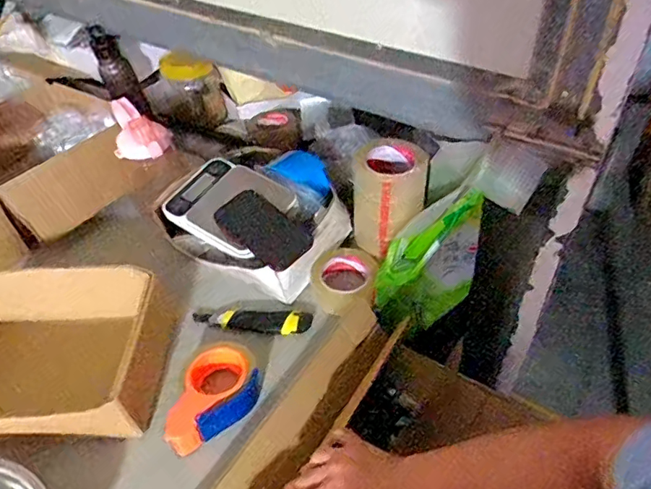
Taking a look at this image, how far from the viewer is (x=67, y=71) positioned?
127.7cm

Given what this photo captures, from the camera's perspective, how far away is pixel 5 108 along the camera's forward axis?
4.005 ft

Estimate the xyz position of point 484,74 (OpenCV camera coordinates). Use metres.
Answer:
(0.198, -0.211, 0.621)

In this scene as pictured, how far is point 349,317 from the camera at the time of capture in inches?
31.26

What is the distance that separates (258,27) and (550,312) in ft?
2.17

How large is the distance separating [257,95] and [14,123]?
0.55 metres

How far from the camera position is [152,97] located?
4.095ft

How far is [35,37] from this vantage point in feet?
4.33

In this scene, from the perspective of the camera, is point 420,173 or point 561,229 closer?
point 561,229

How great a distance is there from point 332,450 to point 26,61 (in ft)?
4.08

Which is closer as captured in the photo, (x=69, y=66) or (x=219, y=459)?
(x=219, y=459)

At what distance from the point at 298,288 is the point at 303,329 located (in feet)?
0.22

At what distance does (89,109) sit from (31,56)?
290mm

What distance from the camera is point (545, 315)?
0.83m

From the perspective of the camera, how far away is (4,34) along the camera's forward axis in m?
1.37

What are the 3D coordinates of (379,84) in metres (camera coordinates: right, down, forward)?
(0.080, -0.234, 0.741)

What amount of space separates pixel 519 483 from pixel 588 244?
35.9 cm

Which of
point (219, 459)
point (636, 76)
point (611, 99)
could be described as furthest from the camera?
point (219, 459)

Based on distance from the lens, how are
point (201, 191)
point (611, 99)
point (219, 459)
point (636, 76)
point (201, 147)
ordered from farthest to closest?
point (201, 147) > point (201, 191) > point (219, 459) > point (611, 99) > point (636, 76)

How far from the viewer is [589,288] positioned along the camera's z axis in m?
0.74

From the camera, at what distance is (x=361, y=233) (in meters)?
0.87

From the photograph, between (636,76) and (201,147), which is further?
(201,147)

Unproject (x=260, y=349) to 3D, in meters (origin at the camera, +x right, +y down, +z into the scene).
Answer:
(-0.098, 0.159, 0.779)
